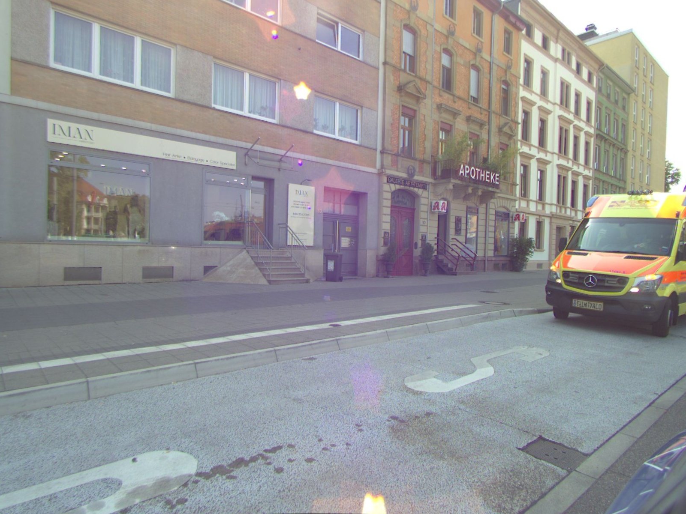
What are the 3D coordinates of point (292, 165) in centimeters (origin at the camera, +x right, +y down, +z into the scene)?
(-188, -323, 1559)

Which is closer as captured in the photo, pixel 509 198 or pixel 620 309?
pixel 620 309

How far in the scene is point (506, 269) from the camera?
1050 inches

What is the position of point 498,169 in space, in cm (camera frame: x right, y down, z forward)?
(851, -463, 2388)

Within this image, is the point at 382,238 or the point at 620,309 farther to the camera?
the point at 382,238

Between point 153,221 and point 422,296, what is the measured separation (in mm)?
7969

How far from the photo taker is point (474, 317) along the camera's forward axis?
8.02 meters

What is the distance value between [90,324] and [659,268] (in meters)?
9.47

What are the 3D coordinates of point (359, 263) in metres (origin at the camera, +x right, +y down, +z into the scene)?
(0.71, 0.27, 18.90)

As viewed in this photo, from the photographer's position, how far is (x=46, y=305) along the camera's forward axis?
7623 mm

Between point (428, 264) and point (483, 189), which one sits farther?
point (483, 189)

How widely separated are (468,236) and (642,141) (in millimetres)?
33992

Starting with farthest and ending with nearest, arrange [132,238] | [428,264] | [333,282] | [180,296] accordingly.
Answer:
[428,264] → [333,282] → [132,238] → [180,296]

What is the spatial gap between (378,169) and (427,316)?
1225 cm

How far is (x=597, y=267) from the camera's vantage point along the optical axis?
806 cm

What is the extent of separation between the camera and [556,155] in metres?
31.5

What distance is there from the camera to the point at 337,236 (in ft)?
59.1

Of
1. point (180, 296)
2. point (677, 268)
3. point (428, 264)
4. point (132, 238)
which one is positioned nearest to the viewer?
point (677, 268)

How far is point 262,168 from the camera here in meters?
14.8

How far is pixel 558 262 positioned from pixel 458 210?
14740mm

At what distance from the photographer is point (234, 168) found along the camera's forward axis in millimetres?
14016

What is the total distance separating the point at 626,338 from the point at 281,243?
1070 cm

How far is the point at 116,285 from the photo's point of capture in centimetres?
1082
